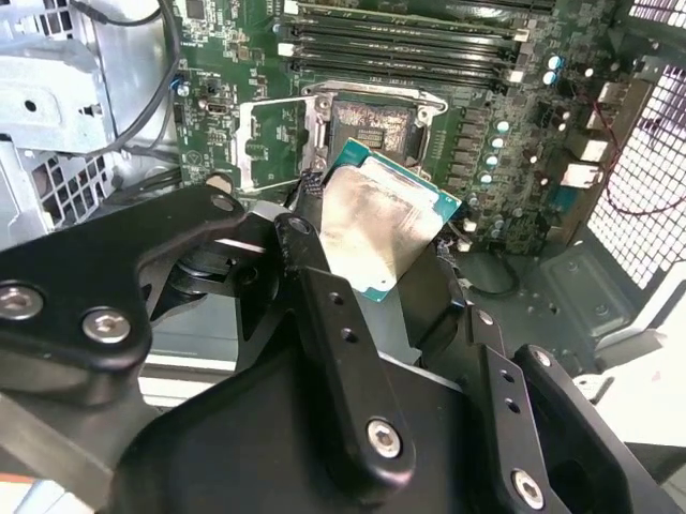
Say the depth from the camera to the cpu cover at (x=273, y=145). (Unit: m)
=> 0.318
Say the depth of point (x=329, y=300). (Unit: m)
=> 0.085
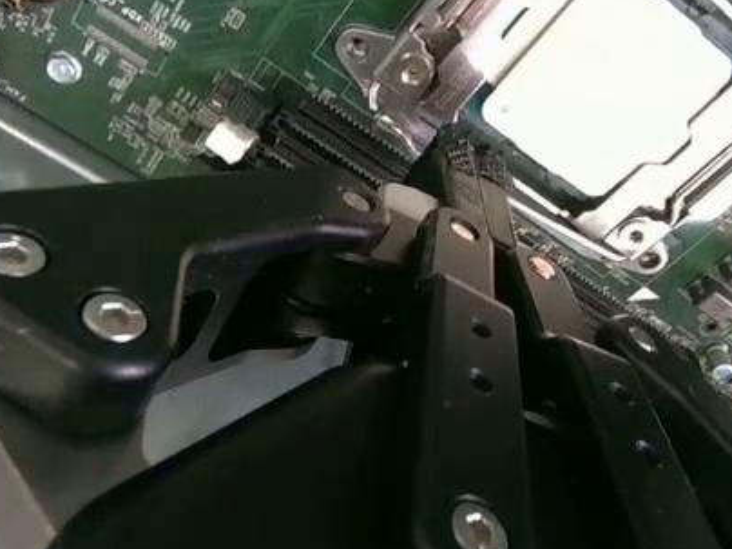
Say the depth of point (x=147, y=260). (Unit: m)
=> 0.081
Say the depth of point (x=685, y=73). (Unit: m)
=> 0.146
